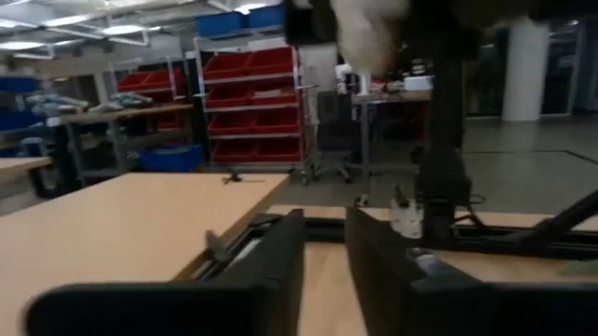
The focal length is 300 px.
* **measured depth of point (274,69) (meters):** 3.271
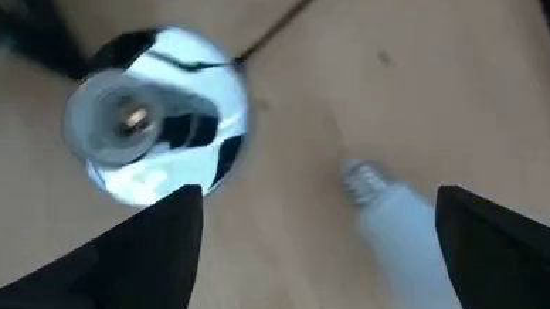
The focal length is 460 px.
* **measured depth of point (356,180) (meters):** 0.255
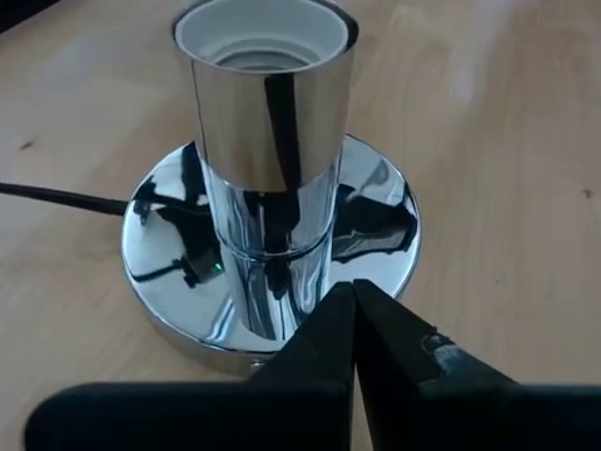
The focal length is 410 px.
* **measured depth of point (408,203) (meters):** 0.136
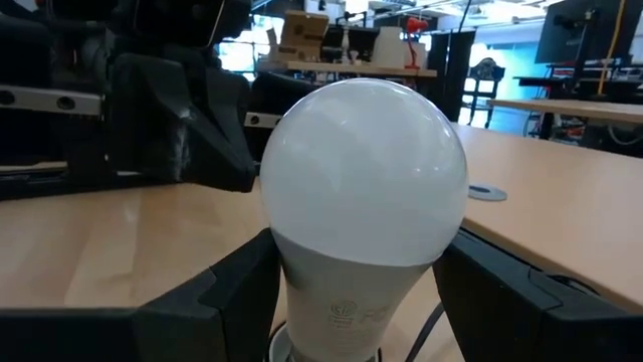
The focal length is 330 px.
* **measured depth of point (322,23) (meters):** 2.001
